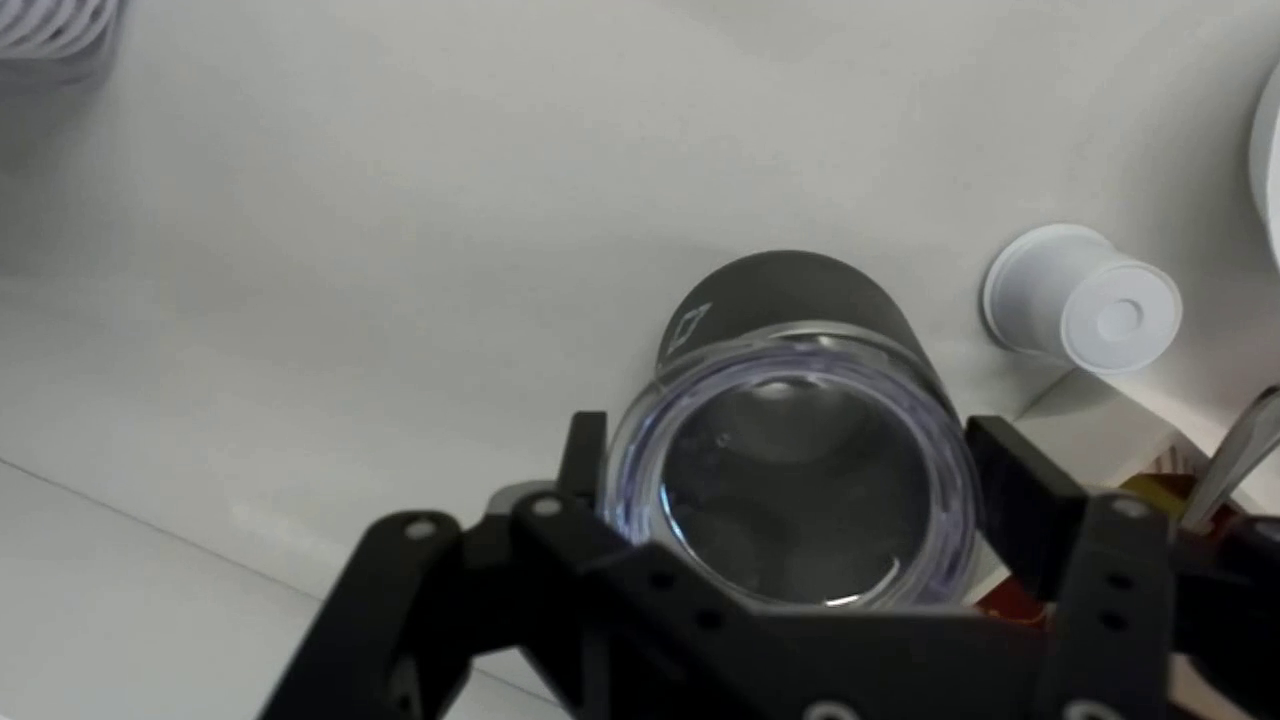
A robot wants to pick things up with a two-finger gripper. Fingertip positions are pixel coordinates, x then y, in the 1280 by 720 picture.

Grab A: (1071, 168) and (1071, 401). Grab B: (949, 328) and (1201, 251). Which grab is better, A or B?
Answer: B

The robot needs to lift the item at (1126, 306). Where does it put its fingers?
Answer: [[1008, 373], [1123, 217]]

